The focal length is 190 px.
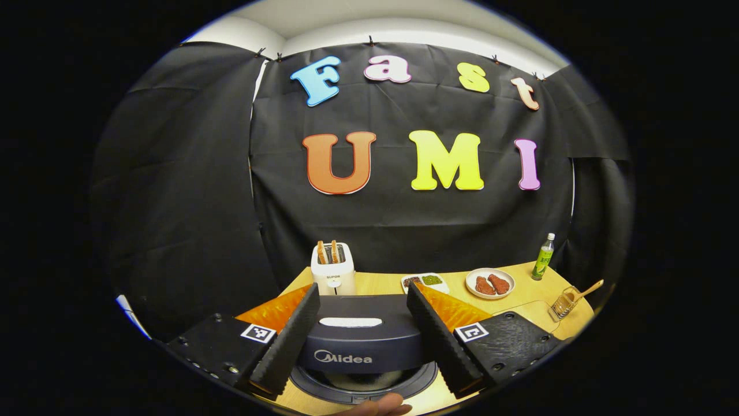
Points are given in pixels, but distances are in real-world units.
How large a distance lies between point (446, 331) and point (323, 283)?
43.3cm

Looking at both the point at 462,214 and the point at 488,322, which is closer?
the point at 488,322

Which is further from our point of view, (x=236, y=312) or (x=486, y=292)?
(x=236, y=312)

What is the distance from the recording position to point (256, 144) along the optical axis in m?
0.70

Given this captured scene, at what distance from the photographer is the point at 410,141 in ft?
2.43

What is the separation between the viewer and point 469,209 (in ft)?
2.50

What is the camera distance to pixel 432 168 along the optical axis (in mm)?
755

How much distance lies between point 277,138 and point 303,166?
0.21 meters

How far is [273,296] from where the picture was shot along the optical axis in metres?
0.81

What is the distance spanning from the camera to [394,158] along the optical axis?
29.72 inches

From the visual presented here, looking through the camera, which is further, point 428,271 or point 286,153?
point 428,271

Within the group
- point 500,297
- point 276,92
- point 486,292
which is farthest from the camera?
point 276,92

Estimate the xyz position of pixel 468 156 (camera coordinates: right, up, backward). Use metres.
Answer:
(0.455, 0.280, -0.722)

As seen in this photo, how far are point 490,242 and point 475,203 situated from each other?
25.7 cm

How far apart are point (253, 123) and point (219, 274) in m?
0.81

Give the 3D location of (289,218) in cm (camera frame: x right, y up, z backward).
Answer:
(-36.2, -4.1, -78.3)

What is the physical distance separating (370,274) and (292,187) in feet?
1.75

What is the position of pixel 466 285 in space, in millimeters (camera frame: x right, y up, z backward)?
(355, -311, -554)

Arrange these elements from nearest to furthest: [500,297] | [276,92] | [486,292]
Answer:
1. [500,297]
2. [486,292]
3. [276,92]

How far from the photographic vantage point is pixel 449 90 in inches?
25.22

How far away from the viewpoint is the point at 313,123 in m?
0.73

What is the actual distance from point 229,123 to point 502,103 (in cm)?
133.5

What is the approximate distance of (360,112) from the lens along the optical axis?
71.7 cm
